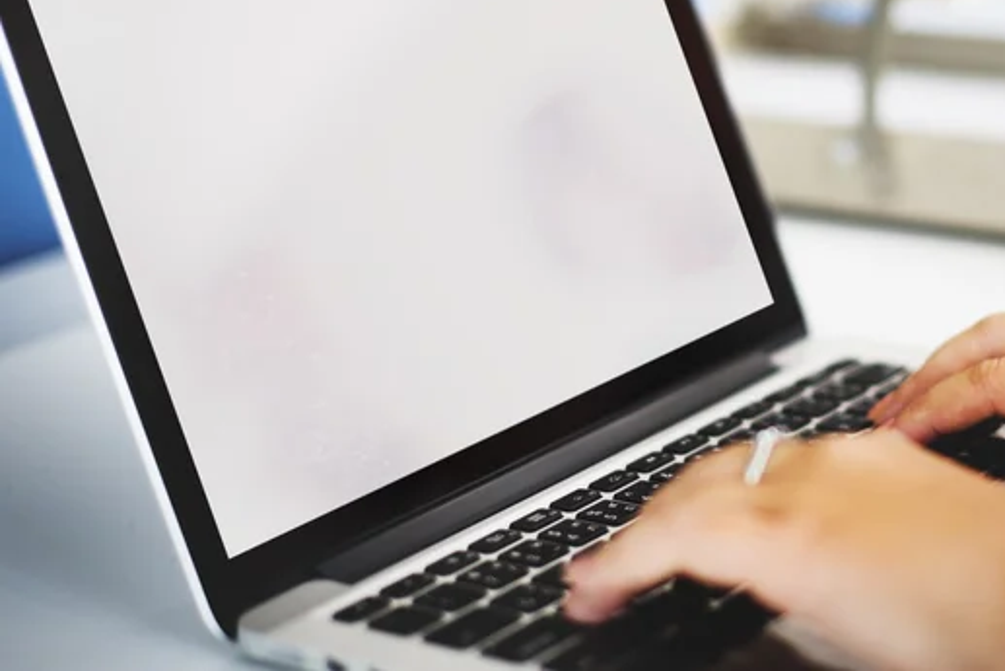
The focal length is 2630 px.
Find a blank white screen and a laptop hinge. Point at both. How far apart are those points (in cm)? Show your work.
Blank white screen: pixel (389, 162), depth: about 88.3 cm
Laptop hinge: pixel (545, 469), depth: about 87.9 cm
Difference in the image plane: about 11.5 cm
Depth difference = 88.3 - 87.9 = 0.4 cm
Distance = sqrt(difference in the image plane^2 + depth difference^2) = sqrt(11.5^2 + 0.4^2) = 11.5 cm
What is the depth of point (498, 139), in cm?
91.9
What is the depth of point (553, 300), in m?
0.92
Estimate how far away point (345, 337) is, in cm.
84.7
